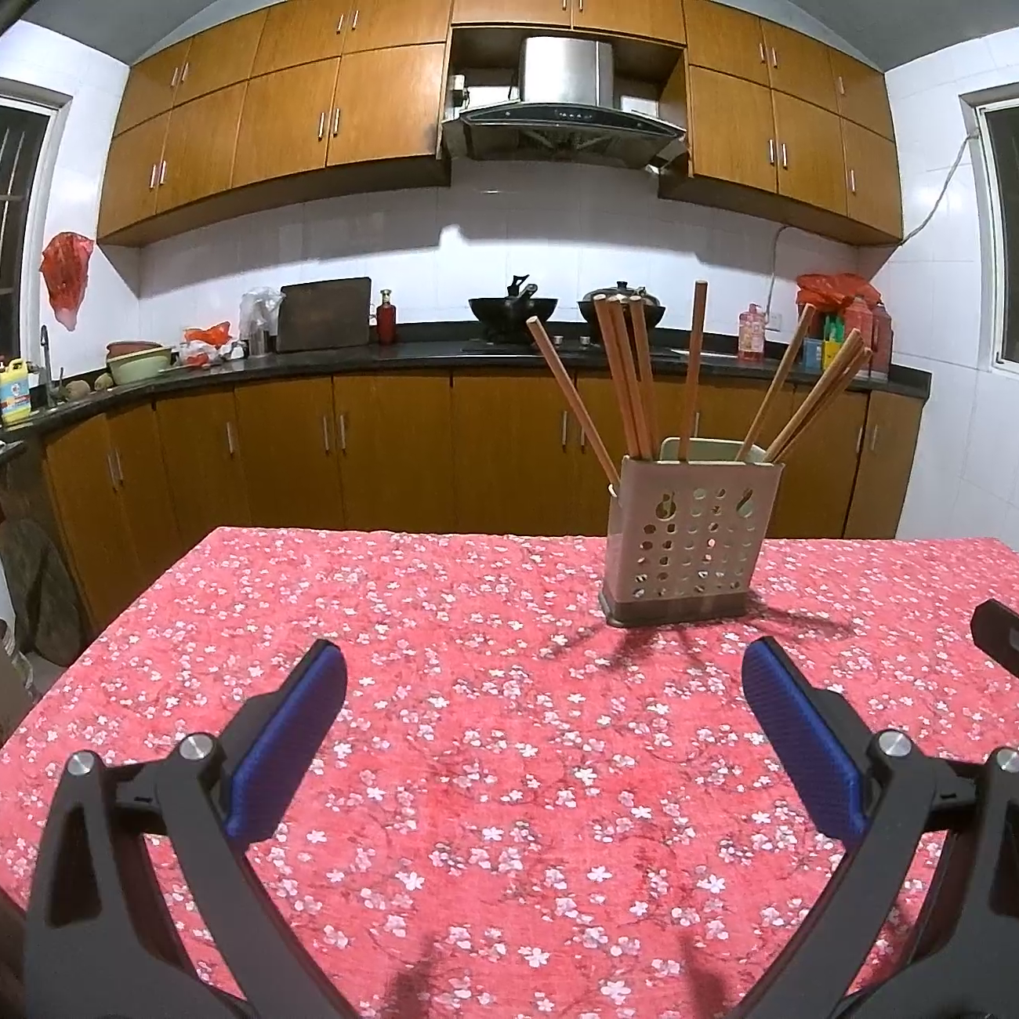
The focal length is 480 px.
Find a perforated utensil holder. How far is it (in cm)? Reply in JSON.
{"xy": [689, 525], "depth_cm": 35.9}
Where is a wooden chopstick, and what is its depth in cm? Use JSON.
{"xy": [563, 383], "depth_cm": 29.7}
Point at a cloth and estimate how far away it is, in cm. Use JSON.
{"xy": [541, 804], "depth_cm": 22.6}
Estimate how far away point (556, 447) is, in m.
1.519
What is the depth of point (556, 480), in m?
1.563
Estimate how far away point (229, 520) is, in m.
1.485
